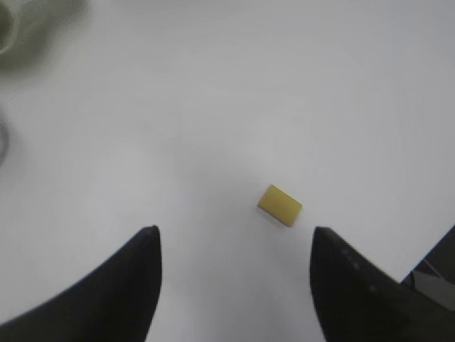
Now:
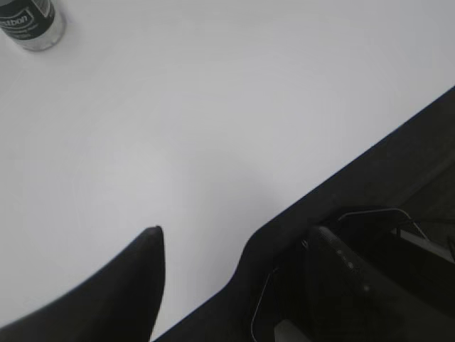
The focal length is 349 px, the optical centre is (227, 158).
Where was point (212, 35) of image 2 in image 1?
[195, 138]
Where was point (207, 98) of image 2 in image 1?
[196, 226]
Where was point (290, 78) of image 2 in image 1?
[299, 187]
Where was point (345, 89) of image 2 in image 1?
[369, 195]
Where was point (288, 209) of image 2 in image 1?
out of view
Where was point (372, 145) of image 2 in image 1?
[412, 269]
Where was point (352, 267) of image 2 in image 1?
on the gripper
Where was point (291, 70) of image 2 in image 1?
[300, 176]
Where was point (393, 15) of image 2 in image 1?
[415, 90]
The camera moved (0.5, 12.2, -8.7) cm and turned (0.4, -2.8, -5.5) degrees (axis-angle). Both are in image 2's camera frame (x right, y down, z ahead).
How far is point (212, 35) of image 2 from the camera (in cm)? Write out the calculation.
Same point in image 1: (195, 138)
Lens distortion: small
Without the rotation = (195, 138) rotated by (-0.4, 2.8, 5.5) degrees = (214, 138)
Parallax in y = 138 - 35 = 103 px
Pixels from centre = 138 - 158 = -20 px
Depth = (focal length · move down - pixels from centre · move ahead) / parallax = (349 · 12.2 - (-20) · (-8.7)) / 103 = (4257.8 - 174) / 103 = 4083.8 / 103 = 39.6 cm
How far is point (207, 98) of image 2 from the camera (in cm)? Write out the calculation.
Same point in image 1: (196, 226)
Lens distortion: small
Without the rotation = (196, 226) rotated by (-0.4, 2.8, 5.5) degrees = (207, 226)
Parallax in y = 226 - 98 = 128 px
Pixels from centre = 226 - 158 = 68 px
Depth = (focal length · move down - pixels from centre · move ahead) / parallax = (349 · 12.2 - 68 · (-8.7)) / 128 = (4257.8 - (-591.6)) / 128 = 4849.4 / 128 = 37.9 cm
